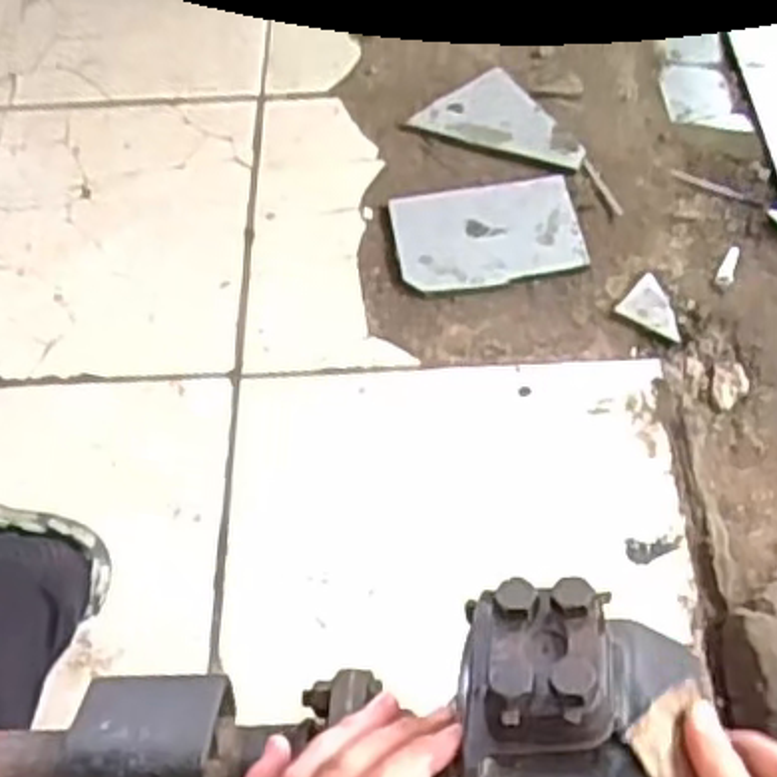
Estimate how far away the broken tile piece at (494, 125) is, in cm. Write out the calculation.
Edges: (407, 119), (582, 162)
Actual size ≈ 19.8 cm
Size in pixels = sqrt((582 - 407)^2 + (162 - 119)^2) = 180 px
Focal length ≈ 1130 px
Distance = focal length * actual size / size in pixels = 1130 * 19.8 / 180 = 124.3 cm
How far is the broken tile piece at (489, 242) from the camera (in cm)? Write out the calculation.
Edges: (394, 251), (579, 222)
Actual size ≈ 19.2 cm
Size in pixels = sqrt((579 - 394)^2 + (251 - 222)^2) = 187 px
Distance = focal length * actual size / size in pixels = 1130 * 19.2 / 187 = 116.0 cm
